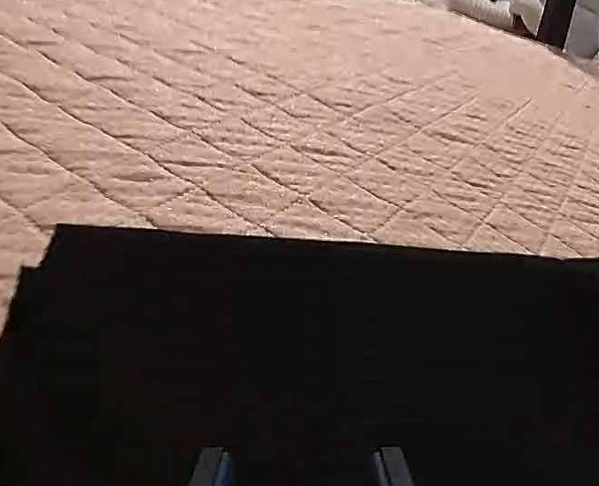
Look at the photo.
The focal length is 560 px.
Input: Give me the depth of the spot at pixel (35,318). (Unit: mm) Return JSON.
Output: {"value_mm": 143}
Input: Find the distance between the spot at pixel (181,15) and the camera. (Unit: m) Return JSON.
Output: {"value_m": 0.377}
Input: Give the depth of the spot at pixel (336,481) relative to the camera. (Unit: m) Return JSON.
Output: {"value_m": 0.128}
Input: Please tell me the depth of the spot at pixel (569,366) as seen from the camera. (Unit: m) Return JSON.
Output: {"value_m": 0.182}
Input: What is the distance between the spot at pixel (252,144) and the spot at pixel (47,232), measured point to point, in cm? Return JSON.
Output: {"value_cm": 10.6}
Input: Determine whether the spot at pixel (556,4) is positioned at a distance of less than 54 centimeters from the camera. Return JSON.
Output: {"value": false}
